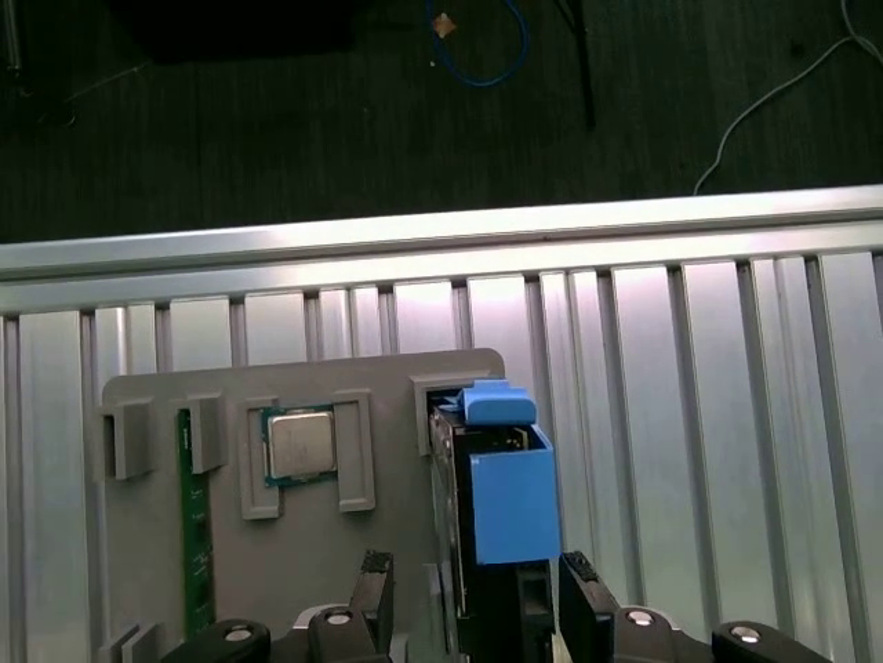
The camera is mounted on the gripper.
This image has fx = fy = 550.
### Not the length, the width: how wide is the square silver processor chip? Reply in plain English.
The real width of the square silver processor chip is roughly 3.1 cm.

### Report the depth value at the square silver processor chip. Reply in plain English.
The square silver processor chip sits 26.7 cm from the camera.

